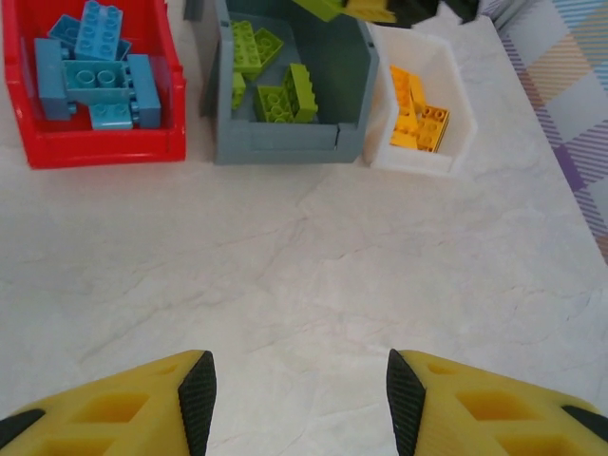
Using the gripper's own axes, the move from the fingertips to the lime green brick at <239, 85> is 0.060 m to the left, 0.037 m up and 0.339 m forward.
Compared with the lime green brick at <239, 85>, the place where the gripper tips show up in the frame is lower.
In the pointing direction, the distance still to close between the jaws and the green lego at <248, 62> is 0.368 m.
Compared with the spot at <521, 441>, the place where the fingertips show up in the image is higher.
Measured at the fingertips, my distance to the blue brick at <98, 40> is 0.359 m.
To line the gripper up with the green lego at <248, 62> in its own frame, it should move 0.054 m to the left and 0.059 m up.
